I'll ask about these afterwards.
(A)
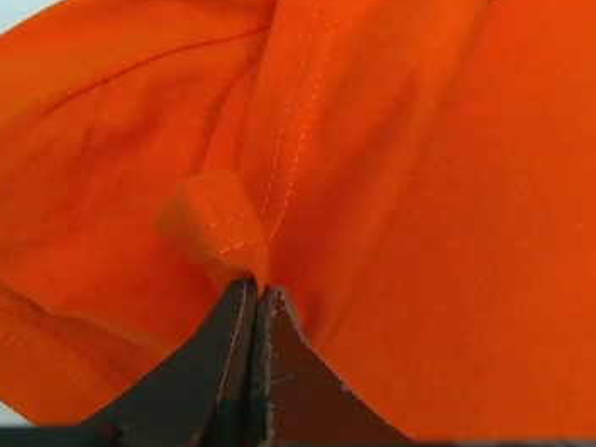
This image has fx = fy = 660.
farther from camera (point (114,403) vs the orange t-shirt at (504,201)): The orange t-shirt at (504,201)
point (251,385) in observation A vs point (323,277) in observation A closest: Point (251,385) in observation A
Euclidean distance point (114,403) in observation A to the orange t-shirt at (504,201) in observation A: 18.1 cm
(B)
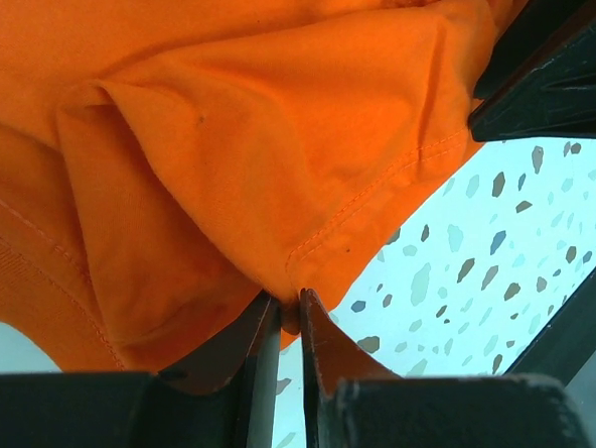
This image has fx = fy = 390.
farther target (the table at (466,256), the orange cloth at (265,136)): The table
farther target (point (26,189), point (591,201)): Point (591,201)
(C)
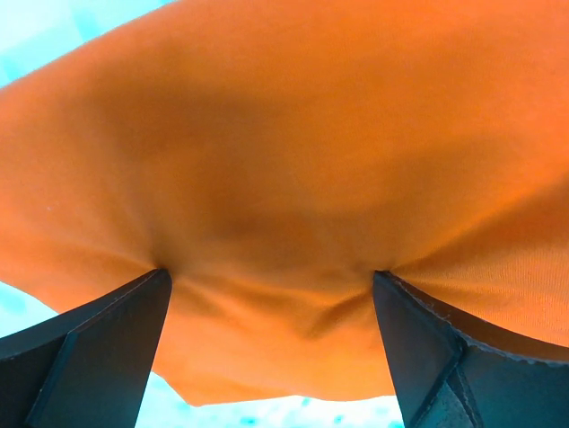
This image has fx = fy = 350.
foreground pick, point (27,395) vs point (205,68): Point (27,395)
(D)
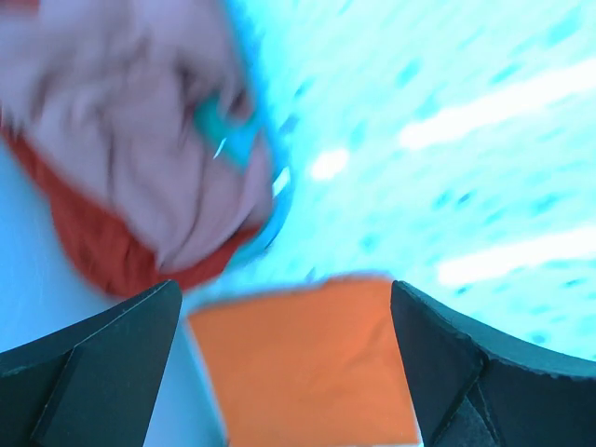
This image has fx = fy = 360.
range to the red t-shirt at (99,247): 35.6 cm
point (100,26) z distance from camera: 30.7 cm
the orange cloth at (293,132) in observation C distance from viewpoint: 10.9 cm
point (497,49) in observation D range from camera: 34.3 cm
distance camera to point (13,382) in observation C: 6.3 cm
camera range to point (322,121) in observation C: 10.6 cm
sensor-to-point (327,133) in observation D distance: 39.1 cm
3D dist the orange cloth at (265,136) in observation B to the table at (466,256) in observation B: 17.5 cm
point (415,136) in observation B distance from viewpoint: 17.3 cm
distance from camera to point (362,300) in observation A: 22.7 cm
